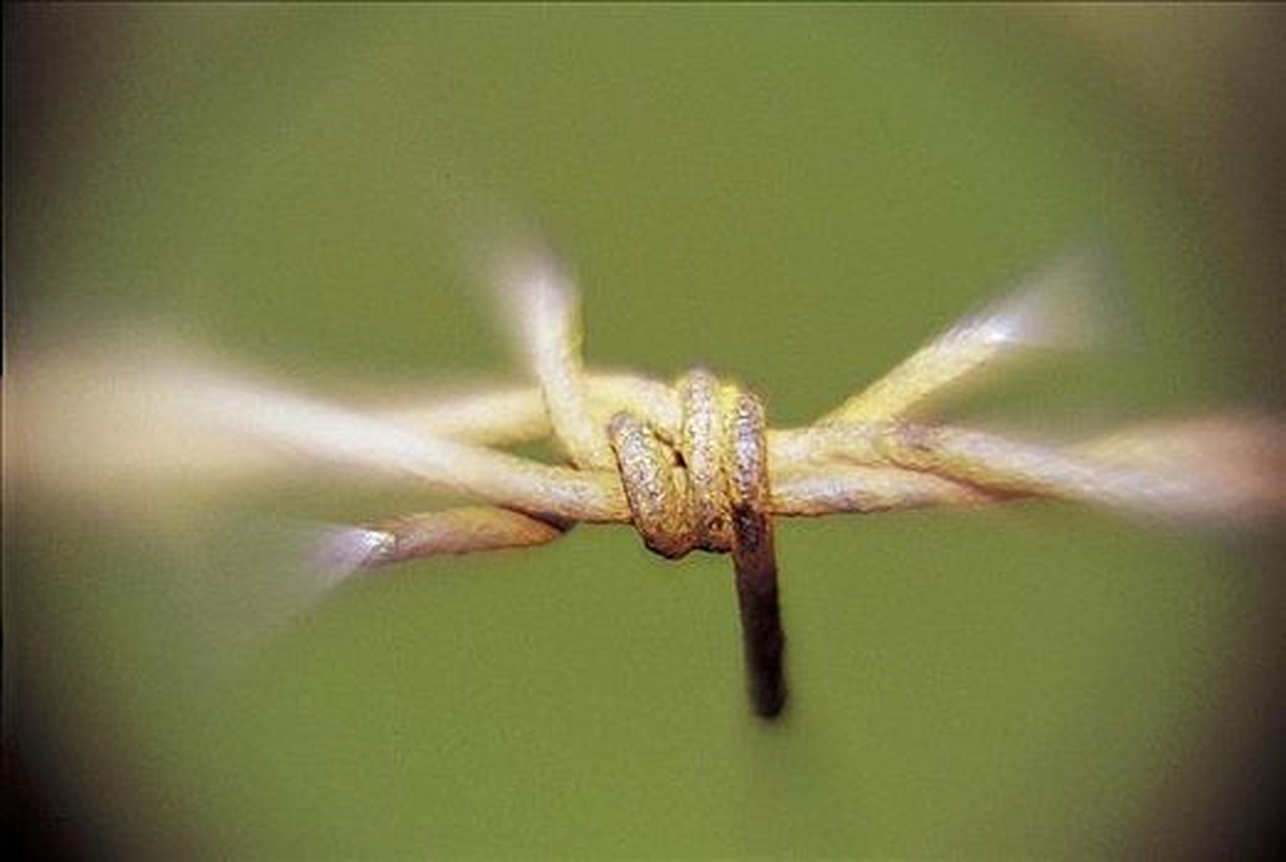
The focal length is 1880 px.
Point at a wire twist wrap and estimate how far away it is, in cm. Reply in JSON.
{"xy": [713, 508], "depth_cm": 11.6}
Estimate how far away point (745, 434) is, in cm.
11.4
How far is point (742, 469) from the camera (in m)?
0.11
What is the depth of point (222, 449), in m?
0.12
